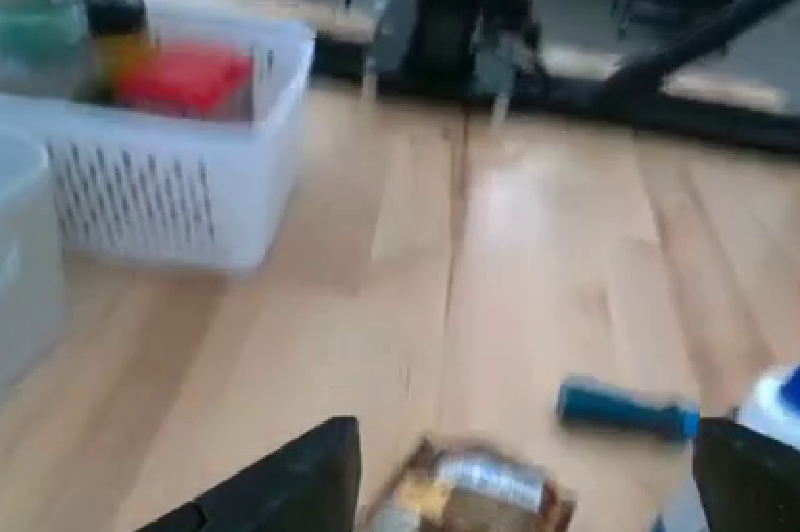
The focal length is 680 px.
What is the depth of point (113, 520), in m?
0.244
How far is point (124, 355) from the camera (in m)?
0.302
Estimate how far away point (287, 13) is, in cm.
65.1
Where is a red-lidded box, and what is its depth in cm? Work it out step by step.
Location: (195, 82)
Edges: (118, 82), (251, 82)
Apparent size = 251 - 118 = 133 px
Real size ≈ 6.4 cm
Depth = focal length * real size / apparent size = 680 * 6.4 / 133 = 32.7 cm
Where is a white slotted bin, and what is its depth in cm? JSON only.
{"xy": [176, 184], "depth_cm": 30.6}
